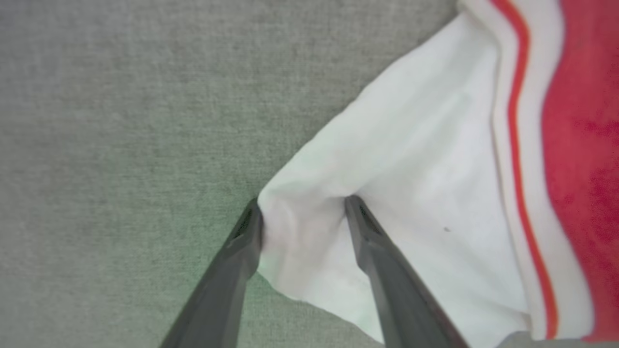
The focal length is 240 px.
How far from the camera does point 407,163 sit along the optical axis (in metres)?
0.095

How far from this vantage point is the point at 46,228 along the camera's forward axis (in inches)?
4.28

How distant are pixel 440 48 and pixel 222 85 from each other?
0.080 metres

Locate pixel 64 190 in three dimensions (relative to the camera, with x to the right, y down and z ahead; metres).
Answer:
(-0.111, 0.010, 0.103)

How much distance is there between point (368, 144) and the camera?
92 mm

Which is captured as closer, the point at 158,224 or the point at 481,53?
the point at 481,53

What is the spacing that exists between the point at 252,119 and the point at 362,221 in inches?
2.23

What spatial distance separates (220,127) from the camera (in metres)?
0.093

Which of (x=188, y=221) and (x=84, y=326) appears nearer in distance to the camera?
(x=188, y=221)

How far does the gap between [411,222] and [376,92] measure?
5.7 centimetres

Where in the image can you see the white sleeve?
(411, 169)

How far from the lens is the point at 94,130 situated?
0.096 m

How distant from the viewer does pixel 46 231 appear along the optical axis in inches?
4.30

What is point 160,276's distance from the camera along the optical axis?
112 millimetres

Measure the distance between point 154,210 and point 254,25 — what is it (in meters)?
0.087

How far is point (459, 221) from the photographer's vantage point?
10.1cm

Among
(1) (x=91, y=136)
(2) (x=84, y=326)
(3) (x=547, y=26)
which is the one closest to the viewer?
(3) (x=547, y=26)

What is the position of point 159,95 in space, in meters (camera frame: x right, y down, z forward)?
(-0.058, -0.028, 0.091)
